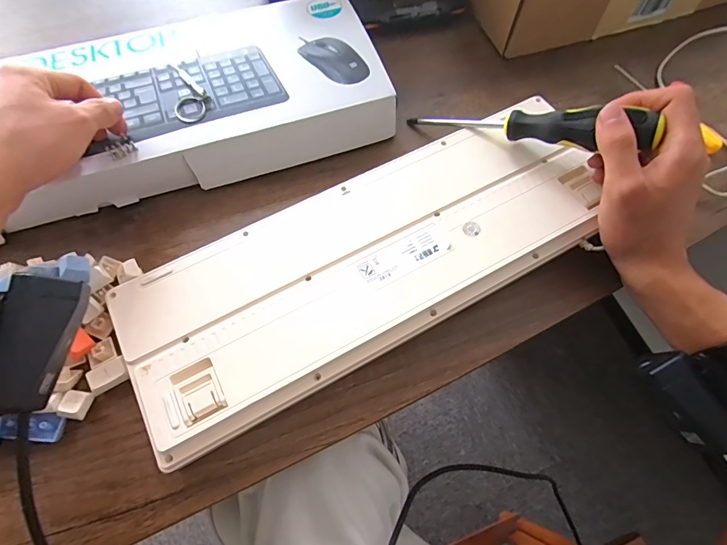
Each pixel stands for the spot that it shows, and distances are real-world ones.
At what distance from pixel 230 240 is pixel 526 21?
0.361 m

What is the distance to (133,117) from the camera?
334 mm

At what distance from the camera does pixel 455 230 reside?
0.313 metres

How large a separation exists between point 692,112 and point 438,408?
883mm

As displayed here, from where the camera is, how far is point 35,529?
0.684 ft

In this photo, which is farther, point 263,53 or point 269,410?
point 263,53

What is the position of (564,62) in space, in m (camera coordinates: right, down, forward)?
(0.220, -0.230, 0.444)

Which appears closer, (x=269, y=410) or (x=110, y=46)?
(x=269, y=410)

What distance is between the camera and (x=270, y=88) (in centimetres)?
35.0

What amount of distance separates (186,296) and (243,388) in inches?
3.28

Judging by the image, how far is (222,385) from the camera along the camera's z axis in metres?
0.265

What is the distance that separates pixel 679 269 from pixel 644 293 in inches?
1.04

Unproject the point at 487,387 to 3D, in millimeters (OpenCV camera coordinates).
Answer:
(323, 299, 1052)

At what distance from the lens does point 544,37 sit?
42.9cm

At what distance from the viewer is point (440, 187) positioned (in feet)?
1.099

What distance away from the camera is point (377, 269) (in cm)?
30.0

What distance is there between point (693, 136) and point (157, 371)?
0.385 meters

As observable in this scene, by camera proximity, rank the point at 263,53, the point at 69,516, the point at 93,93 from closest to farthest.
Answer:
1. the point at 69,516
2. the point at 93,93
3. the point at 263,53

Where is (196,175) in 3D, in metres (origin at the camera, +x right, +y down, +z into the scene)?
(-0.142, -0.082, 0.342)

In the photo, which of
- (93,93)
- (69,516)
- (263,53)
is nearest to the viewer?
(69,516)

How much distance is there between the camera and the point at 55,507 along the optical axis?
26.0cm

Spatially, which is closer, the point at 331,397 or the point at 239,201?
the point at 331,397

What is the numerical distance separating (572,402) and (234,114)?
1071mm
